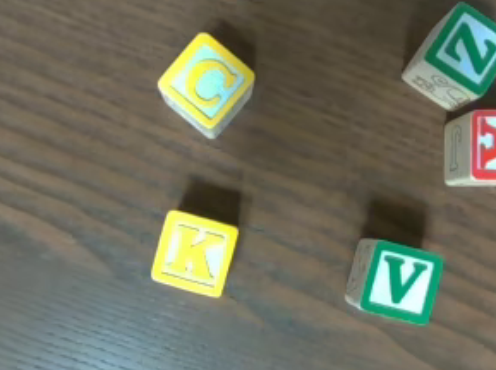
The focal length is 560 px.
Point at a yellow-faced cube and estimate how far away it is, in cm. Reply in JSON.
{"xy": [196, 244], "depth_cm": 22.7}
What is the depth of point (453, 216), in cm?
26.0
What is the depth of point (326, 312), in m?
0.260
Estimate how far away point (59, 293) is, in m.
0.256
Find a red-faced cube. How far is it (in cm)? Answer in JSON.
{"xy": [495, 137], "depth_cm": 23.0}
